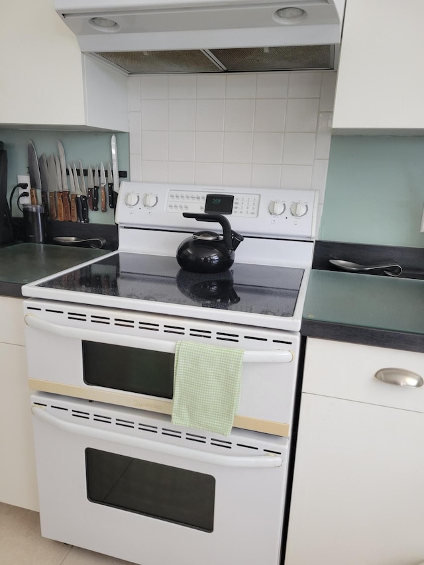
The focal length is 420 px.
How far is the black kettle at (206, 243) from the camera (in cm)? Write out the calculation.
Opposite edges: (180, 243), (240, 243)
Physical size parallel to the image plane ≈ 18.9 cm
Apparent size = 240 − 180 = 60 px
Depth = focal length × physical size / apparent size = 420 × 18.9 / 60 = 132.3 cm
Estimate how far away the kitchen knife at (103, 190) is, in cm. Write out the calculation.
Opposite edges: (102, 162), (104, 212)
Physical size parallel to the image plane ≈ 20.6 cm
Apparent size = √((104 − 102)² + (212 − 162)²) = 50 px
Depth = focal length × physical size / apparent size = 420 × 20.6 / 50 = 173.0 cm
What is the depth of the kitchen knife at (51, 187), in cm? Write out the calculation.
Opposite edges: (50, 154), (53, 220)
Physical size parallel to the image plane ≈ 27.8 cm
Apparent size = √((53 − 50)² + (220 − 154)²) = 66 px
Depth = focal length × physical size / apparent size = 420 × 27.8 / 66 = 176.9 cm
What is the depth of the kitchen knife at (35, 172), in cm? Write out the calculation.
Opposite edges: (31, 140), (37, 205)
Physical size parallel to the image plane ≈ 27.3 cm
Apparent size = √((37 − 31)² + (205 − 140)²) = 65 px
Depth = focal length × physical size / apparent size = 420 × 27.3 / 65 = 176.4 cm
